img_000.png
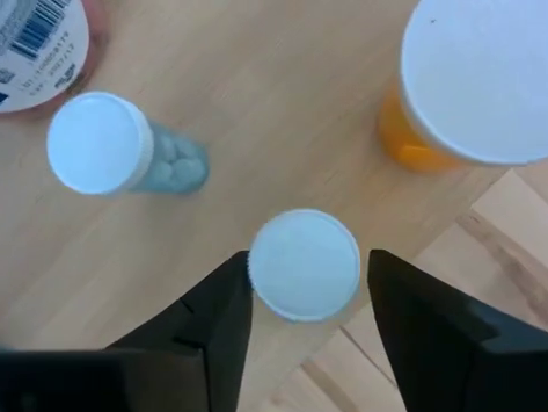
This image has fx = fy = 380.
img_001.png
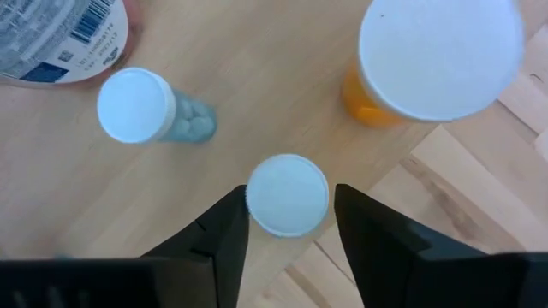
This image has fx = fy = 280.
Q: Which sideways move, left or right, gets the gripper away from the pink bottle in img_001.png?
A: right
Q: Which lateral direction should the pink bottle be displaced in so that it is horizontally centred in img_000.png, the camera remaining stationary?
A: right
